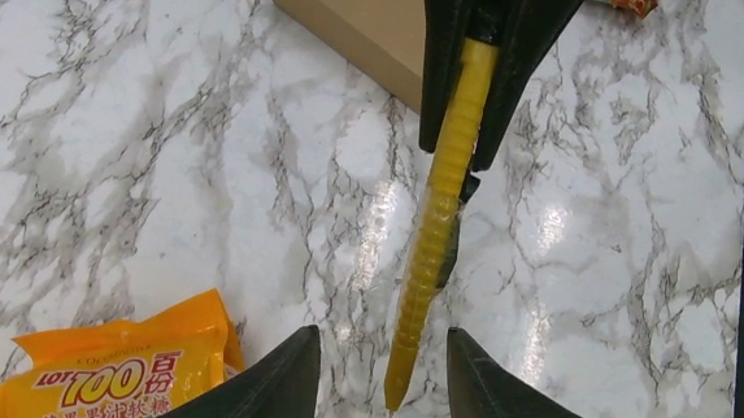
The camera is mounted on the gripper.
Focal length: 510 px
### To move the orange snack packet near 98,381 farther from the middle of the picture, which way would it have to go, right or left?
Left.

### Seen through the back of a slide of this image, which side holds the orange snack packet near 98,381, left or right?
Right.

